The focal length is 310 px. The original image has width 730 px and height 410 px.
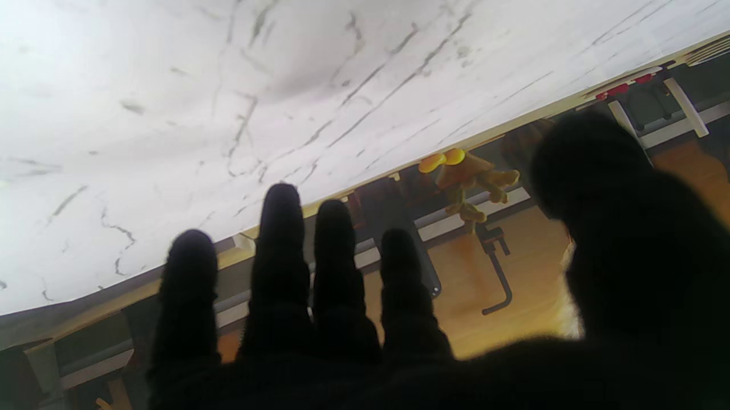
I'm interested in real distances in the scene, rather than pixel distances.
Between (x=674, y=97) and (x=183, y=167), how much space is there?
2.899ft

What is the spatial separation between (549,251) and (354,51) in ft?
2.07

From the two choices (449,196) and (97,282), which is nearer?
(97,282)

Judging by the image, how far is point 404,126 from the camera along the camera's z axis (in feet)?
0.81

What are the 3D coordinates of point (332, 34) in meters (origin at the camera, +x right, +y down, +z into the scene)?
(-0.008, -0.063, 0.115)

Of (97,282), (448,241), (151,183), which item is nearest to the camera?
(151,183)

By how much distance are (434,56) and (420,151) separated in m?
0.20

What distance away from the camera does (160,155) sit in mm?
151

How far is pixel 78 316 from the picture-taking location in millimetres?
623

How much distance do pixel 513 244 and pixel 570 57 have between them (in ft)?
1.46

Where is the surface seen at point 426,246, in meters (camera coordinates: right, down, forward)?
(0.144, 0.081, 0.617)

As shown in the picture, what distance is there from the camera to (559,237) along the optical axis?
608mm

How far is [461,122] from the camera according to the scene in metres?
0.30

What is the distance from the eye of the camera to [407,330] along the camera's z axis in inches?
4.33

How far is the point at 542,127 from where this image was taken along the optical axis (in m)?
0.62

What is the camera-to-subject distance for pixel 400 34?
0.425 feet

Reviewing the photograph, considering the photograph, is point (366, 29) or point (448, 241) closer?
point (366, 29)

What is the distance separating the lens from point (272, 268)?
0.322 feet

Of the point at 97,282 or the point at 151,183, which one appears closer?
the point at 151,183

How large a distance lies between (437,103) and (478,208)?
440 mm

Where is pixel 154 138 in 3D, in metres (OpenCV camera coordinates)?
(-0.086, -0.029, 0.135)

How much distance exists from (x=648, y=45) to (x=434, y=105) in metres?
0.22

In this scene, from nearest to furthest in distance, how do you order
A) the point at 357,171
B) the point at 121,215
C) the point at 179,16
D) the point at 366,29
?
the point at 179,16, the point at 366,29, the point at 121,215, the point at 357,171
